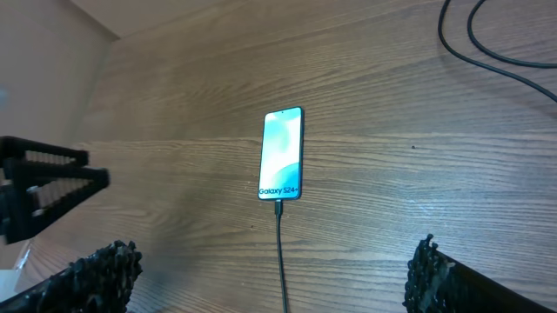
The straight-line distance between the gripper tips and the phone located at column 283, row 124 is 0.404m.
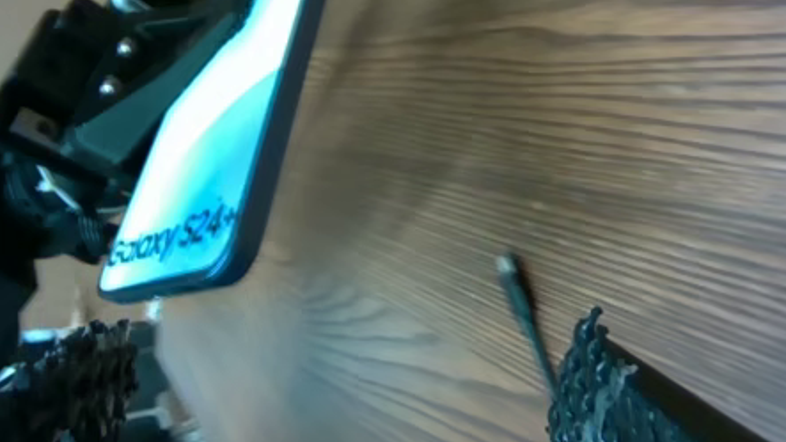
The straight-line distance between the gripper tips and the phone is 0.064m.
